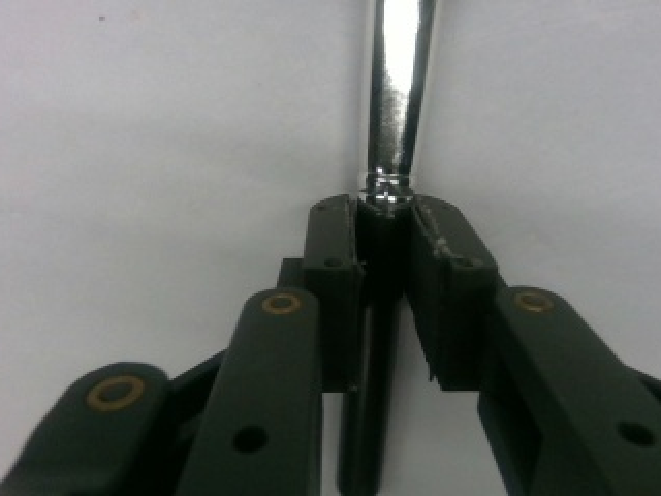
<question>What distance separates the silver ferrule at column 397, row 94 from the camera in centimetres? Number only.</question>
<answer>8.4</answer>
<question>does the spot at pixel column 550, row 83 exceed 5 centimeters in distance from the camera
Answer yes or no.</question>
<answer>yes</answer>
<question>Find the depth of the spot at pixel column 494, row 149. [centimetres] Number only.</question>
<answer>9.8</answer>
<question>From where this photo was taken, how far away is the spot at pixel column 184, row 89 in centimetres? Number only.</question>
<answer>10.0</answer>
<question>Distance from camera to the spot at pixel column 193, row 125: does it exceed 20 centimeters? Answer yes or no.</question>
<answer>no</answer>
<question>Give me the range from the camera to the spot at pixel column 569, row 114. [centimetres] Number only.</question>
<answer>9.6</answer>
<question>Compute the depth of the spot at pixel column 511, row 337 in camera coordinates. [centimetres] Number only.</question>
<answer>6.4</answer>
